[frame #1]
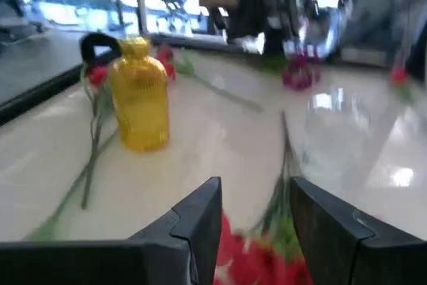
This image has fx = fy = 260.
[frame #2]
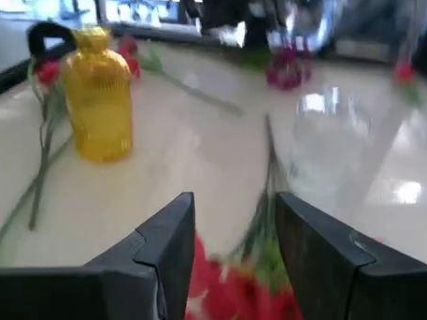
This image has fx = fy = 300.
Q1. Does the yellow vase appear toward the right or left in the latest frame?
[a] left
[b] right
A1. [a]

